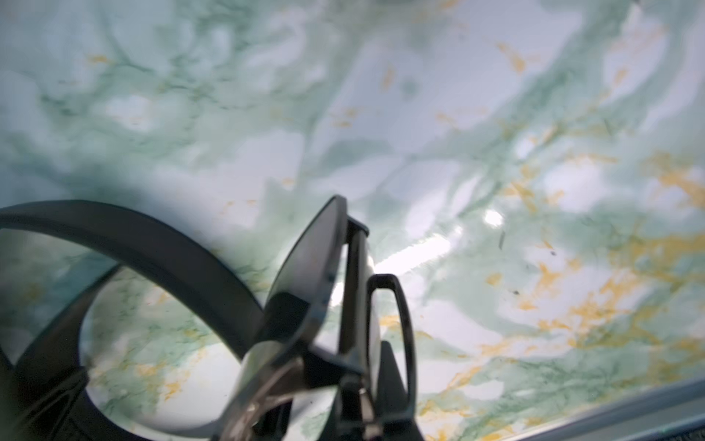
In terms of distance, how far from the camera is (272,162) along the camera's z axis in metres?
0.130

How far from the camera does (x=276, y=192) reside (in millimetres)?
135

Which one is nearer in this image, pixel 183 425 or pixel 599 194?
pixel 599 194

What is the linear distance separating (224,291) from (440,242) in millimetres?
127

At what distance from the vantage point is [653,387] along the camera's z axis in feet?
0.558

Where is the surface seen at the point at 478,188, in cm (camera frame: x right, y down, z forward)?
(6.1, -1.4, 13.2)

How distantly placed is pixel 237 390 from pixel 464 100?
13.8 cm

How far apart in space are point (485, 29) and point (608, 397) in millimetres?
238

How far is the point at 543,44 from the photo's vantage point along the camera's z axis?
0.367ft

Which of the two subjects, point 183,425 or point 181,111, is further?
point 183,425

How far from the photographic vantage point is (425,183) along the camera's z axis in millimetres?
132

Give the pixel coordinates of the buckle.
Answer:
(354, 290)

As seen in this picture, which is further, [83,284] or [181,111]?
[83,284]

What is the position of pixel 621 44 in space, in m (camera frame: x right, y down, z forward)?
(0.116, -0.073, 0.111)

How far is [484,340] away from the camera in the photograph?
16.0 centimetres

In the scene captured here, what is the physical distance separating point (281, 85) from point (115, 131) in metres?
0.091

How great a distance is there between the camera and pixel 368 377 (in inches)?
2.93

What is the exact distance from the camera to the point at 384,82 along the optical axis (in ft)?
0.386
